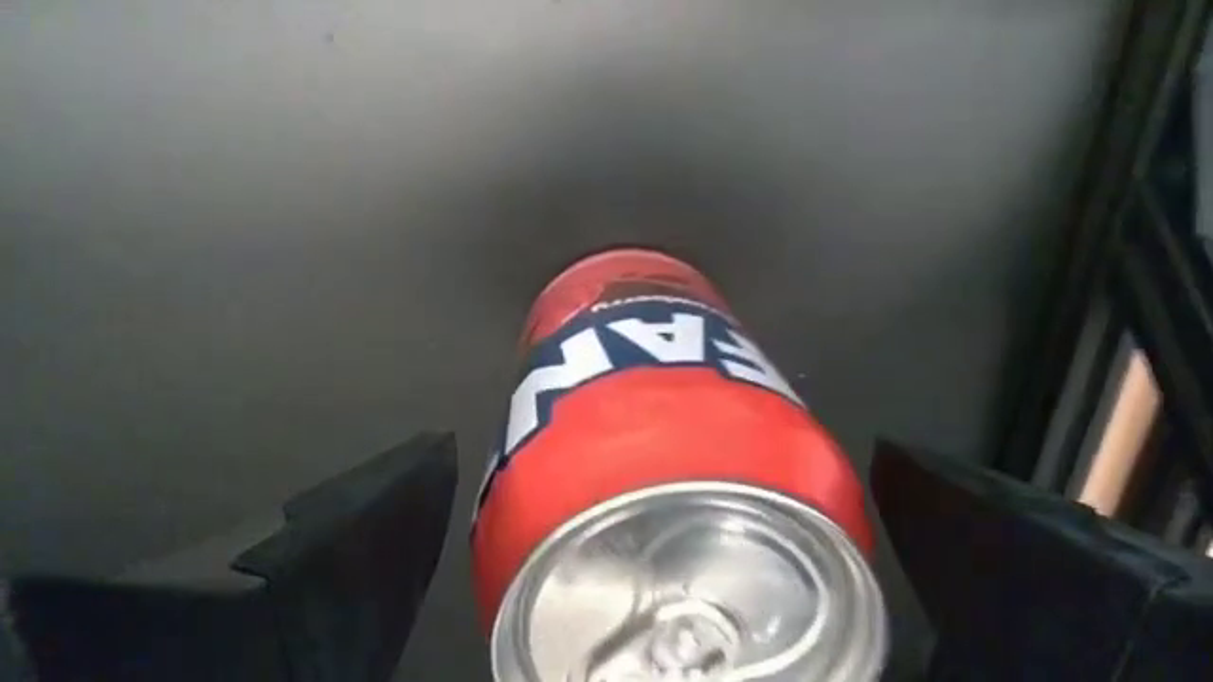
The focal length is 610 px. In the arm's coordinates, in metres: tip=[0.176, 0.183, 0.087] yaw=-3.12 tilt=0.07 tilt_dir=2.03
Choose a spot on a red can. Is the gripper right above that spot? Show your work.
Red can: at (652, 427)
Where the gripper would land: (668, 448)
Error right in the image ≈ -0.005 m
Error up in the image ≈ 0.014 m
Image right, in the arm's axes = (cos(yaw), sin(yaw)) = (cos(-3.12), sin(-3.12)) = (-1.000, -0.022)
Image up, in the arm's axes = (-sin(yaw), cos(yaw)) = (0.022, -1.000)
Move = error right × image right + error up × image up = -0.005 × (-1.000, -0.022) + 0.014 × (0.022, -1.000) = (0.005, -0.014) m
New position = tip + move = (0.176, 0.183) + (0.005, -0.014) = (0.181, 0.169) m
Length of the move = √(0.005² + (-0.014)²) = 0.015 m
Lined up (within 0.02 m)? 0.015 < 0.02, so yes
